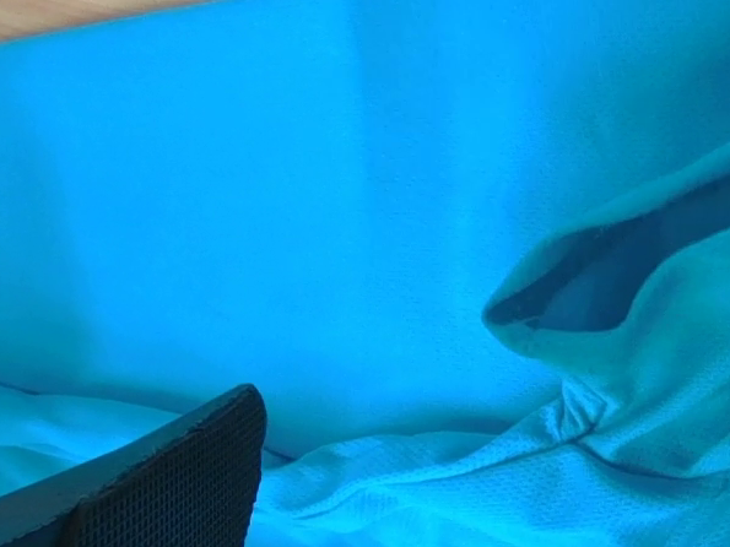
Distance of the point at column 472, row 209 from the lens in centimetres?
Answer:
It's about 18 centimetres away.
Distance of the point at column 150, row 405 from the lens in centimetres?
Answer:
It's about 28 centimetres away.
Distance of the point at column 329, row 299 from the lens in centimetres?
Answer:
It's about 21 centimetres away.
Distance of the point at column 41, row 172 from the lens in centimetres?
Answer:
It's about 27 centimetres away.
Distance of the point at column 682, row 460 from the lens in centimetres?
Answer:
It's about 16 centimetres away.
